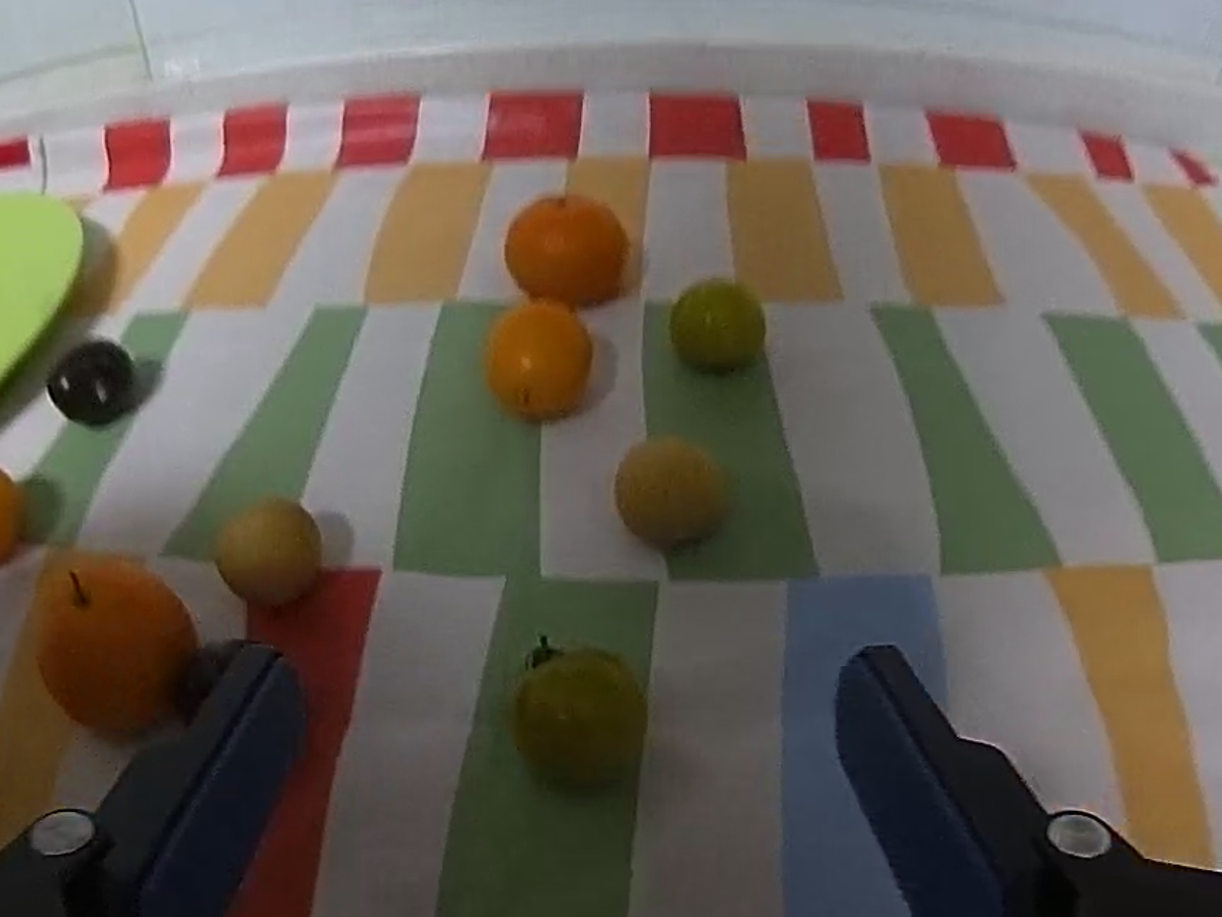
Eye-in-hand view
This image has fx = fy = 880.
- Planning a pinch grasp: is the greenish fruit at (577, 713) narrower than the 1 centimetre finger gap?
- No.
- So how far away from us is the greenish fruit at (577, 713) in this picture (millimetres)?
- 167 millimetres.
